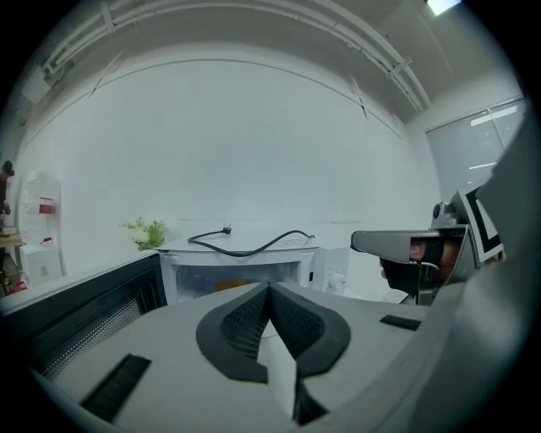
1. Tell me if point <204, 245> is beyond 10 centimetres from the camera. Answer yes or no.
yes
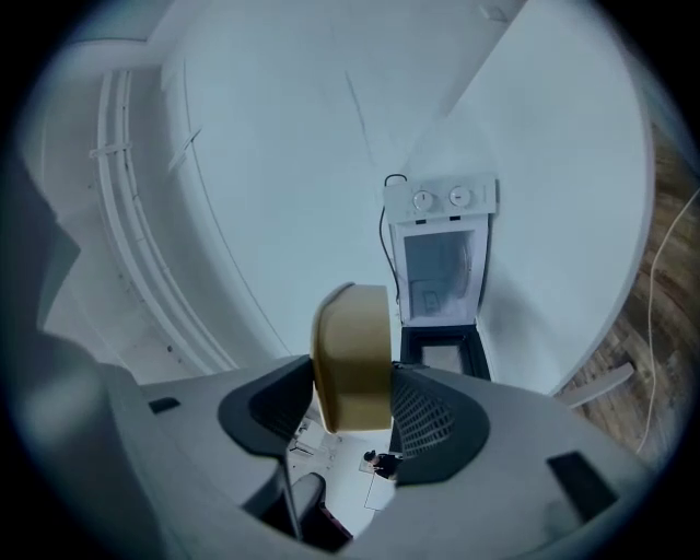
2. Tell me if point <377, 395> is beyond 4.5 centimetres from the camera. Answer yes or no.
yes
